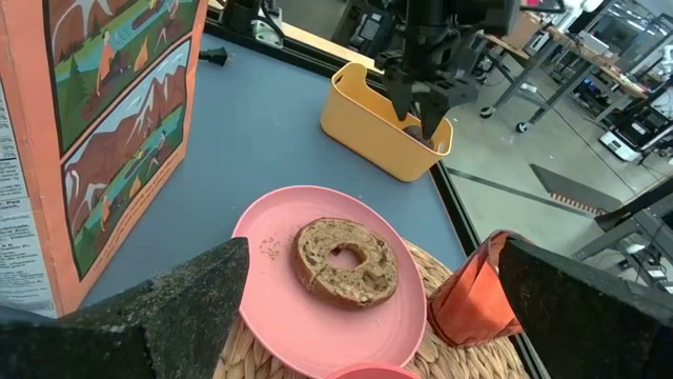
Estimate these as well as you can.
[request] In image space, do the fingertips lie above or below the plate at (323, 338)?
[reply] above
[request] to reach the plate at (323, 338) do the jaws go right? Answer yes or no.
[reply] no
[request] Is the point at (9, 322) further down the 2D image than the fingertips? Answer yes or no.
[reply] yes
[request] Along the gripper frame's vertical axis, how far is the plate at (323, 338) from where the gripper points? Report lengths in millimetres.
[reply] down: 157 mm
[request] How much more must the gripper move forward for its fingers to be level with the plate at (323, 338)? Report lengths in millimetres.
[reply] around 123 mm
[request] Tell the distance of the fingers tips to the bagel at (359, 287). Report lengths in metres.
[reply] around 0.210 m
